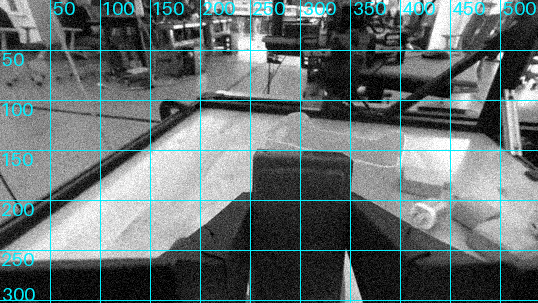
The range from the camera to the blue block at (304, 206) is 93 mm.
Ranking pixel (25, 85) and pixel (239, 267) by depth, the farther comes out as pixel (25, 85).
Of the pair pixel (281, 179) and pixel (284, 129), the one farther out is pixel (284, 129).
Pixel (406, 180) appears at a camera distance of 422 mm.
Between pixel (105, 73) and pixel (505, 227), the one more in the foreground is pixel (505, 227).
